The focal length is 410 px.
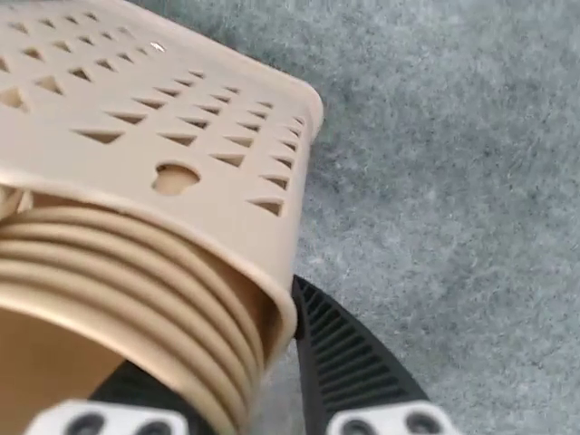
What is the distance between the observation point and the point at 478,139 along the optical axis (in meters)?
0.260

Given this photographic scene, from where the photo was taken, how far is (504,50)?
251 millimetres

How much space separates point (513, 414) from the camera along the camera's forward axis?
0.981 feet

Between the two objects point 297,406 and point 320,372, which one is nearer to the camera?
point 320,372

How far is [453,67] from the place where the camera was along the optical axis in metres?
0.252

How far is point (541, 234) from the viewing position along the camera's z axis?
0.274 m

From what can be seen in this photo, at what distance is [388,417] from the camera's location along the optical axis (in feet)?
0.242

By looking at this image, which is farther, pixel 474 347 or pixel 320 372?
pixel 474 347

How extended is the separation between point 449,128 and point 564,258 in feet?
0.395

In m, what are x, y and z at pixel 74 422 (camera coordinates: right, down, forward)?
(-0.035, 0.035, 0.069)

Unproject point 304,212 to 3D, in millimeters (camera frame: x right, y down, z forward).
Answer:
(12, -1, 264)

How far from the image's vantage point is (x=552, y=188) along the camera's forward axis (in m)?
0.268

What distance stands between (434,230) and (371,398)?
0.206 meters

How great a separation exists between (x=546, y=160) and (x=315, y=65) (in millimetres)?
160

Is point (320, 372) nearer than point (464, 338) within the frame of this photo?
Yes

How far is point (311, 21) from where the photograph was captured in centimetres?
24.3

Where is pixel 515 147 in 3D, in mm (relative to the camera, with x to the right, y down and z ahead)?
(145, -42, 262)

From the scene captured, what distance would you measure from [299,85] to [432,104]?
0.279 ft

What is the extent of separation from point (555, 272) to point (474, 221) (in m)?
0.069

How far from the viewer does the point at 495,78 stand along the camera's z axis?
0.833 ft

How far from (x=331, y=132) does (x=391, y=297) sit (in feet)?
0.384
